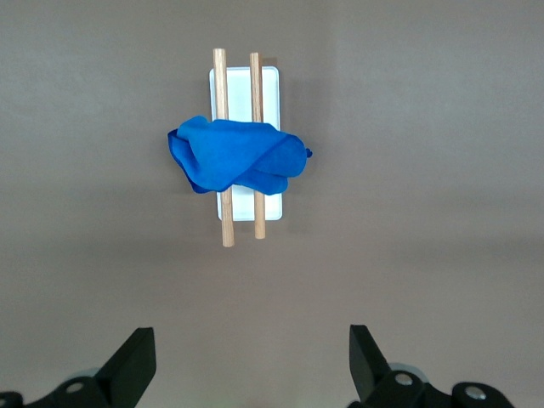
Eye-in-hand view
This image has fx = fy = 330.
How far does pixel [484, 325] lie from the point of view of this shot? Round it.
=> Seen from the camera, pixel [484, 325] lies at a depth of 0.60 m.
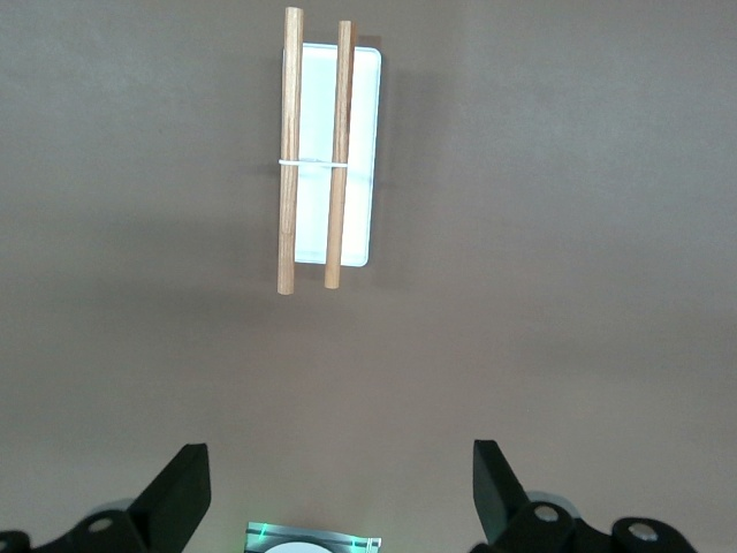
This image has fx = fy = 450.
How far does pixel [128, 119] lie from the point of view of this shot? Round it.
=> Seen from the camera, pixel [128, 119] lies at a depth of 0.51 m.
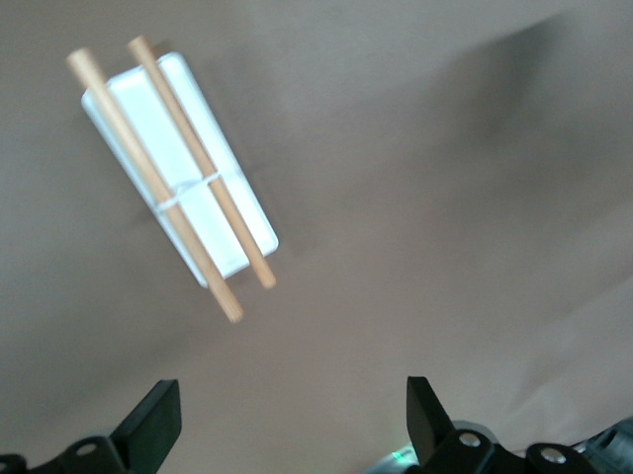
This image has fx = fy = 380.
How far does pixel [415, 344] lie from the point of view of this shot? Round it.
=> Seen from the camera, pixel [415, 344] lies at a depth of 0.58 m.
